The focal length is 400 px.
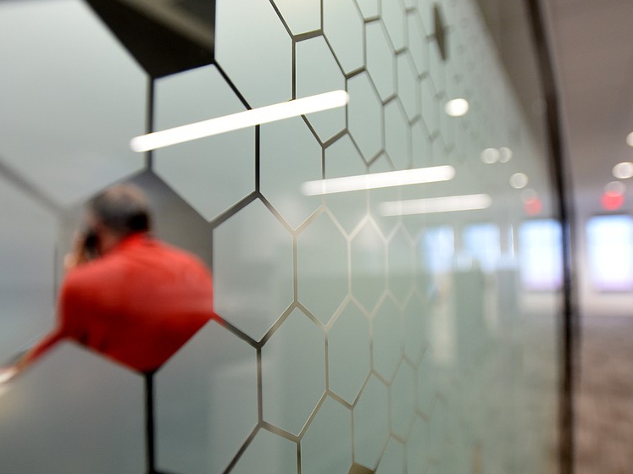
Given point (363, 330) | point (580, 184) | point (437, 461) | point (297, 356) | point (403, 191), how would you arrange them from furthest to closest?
1. point (580, 184)
2. point (437, 461)
3. point (403, 191)
4. point (363, 330)
5. point (297, 356)

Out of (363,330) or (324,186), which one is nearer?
(324,186)

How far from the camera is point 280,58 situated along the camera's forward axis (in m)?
0.22

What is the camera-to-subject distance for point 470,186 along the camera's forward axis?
2.27ft

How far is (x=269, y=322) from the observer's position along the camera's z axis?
21 cm

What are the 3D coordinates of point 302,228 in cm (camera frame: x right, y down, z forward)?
(-1, -1, 24)

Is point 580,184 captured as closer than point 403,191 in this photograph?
No

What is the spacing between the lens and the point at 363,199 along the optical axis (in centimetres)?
32

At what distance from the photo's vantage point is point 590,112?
2.52 meters

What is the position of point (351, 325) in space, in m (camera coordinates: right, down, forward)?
(0.03, 0.06, 0.30)

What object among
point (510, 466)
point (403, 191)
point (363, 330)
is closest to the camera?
point (363, 330)

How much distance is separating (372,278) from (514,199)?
1065 millimetres

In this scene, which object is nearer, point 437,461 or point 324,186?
point 324,186

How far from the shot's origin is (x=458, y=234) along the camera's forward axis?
62 cm

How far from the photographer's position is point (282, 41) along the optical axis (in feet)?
0.71

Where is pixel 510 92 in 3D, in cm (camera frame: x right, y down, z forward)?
(63, -47, 126)

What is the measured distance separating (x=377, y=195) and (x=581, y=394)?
3.04 metres

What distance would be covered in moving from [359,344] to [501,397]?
2.29 ft

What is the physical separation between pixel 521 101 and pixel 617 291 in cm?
719

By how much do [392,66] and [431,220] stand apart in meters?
0.19

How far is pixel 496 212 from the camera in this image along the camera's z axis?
0.94 m

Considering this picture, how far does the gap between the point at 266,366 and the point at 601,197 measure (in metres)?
7.58

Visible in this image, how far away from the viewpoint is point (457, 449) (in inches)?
21.7
